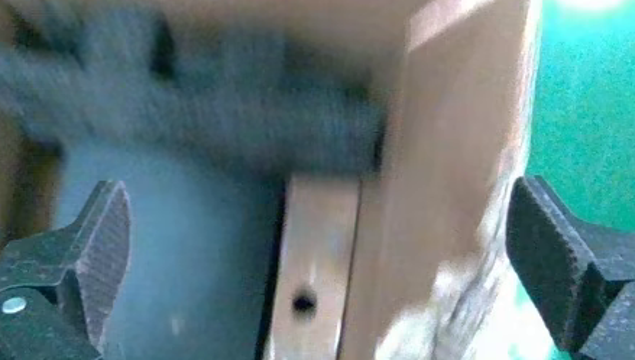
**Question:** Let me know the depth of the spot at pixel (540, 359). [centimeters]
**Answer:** 44.0

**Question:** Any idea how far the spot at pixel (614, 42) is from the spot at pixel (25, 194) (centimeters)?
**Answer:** 41.8

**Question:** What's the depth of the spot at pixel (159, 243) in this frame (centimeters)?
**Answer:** 41.4

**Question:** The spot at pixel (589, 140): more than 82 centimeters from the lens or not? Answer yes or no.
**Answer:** No.

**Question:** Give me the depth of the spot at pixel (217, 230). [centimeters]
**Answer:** 41.8

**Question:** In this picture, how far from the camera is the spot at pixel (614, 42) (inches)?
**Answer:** 17.4

